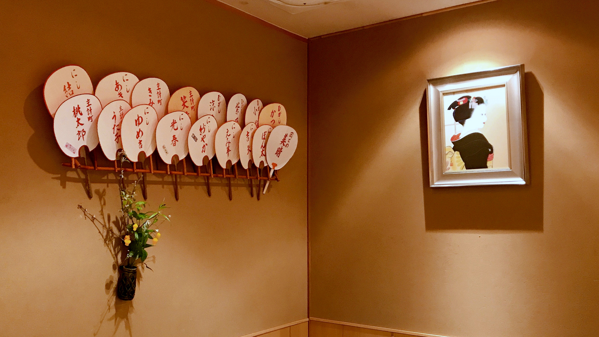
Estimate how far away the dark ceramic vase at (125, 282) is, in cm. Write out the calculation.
Edges: (126, 266), (124, 300)
True size: about 14.5 cm
Size in pixels = sqrt((126 - 124)^2 + (300 - 266)^2) = 34 px
Focal length: about 440 px
Depth = focal length * true size / size in pixels = 440 * 14.5 / 34 = 187.6 cm
